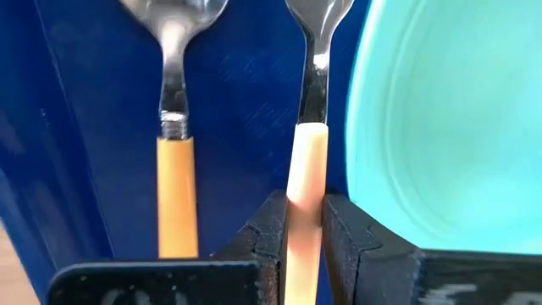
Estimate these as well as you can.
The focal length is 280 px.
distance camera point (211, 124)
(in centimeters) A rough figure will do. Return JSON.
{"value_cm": 12}
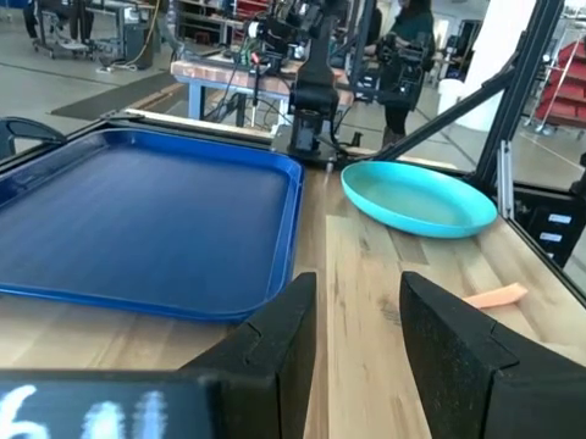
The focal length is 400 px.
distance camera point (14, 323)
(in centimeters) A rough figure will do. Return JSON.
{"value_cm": 33}
